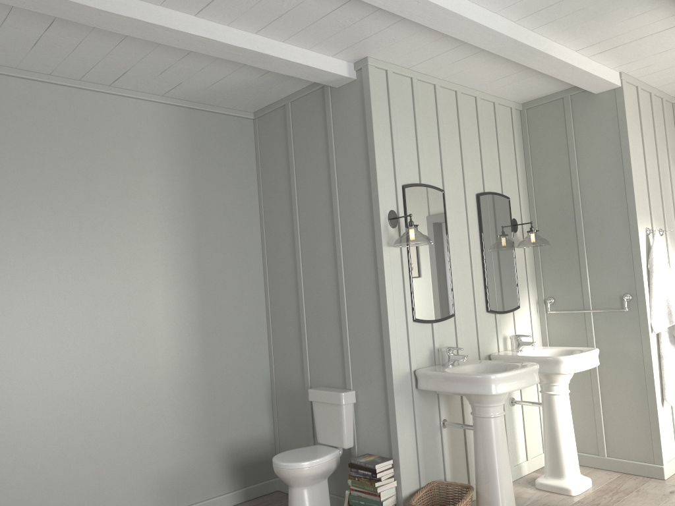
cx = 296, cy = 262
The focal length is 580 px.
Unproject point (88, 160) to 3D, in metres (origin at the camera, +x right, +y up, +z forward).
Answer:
(-1.26, 0.62, 3.54)

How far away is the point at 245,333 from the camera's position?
416 centimetres

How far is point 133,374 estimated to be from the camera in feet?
11.8

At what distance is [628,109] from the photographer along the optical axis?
13.3 feet

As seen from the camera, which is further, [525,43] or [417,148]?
[417,148]

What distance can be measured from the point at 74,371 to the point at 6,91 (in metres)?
1.63

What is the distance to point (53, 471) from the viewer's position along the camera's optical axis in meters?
3.24

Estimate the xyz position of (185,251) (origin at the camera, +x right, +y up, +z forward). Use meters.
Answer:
(-0.75, 0.07, 3.91)

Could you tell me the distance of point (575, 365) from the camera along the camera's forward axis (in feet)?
12.0

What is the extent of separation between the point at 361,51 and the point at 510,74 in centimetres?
120

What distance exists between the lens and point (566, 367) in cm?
362

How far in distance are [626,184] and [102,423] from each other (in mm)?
3788

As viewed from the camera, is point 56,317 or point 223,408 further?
point 223,408

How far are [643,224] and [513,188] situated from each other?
35.6 inches

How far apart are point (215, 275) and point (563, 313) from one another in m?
2.61

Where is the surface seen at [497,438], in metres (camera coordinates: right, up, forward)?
(1.13, -1.00, 3.29)

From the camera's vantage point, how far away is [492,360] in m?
3.66

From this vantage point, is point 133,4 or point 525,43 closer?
point 133,4

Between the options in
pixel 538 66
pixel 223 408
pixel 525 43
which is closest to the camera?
pixel 525 43

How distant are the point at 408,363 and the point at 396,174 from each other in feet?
3.73

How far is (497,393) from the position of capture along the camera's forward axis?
3.09 metres

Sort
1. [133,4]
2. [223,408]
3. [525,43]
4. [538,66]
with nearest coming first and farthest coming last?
[133,4] → [525,43] → [538,66] → [223,408]

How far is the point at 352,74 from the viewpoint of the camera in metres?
3.55
